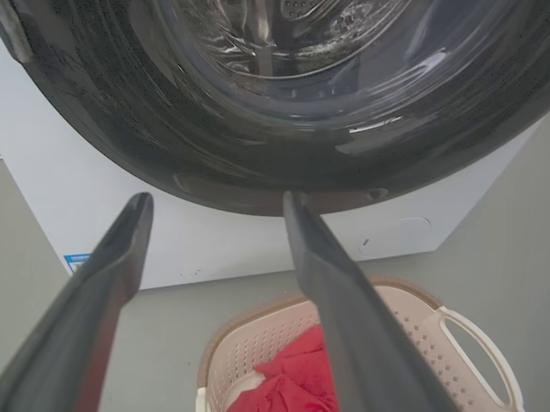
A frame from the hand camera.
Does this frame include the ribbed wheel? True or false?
false

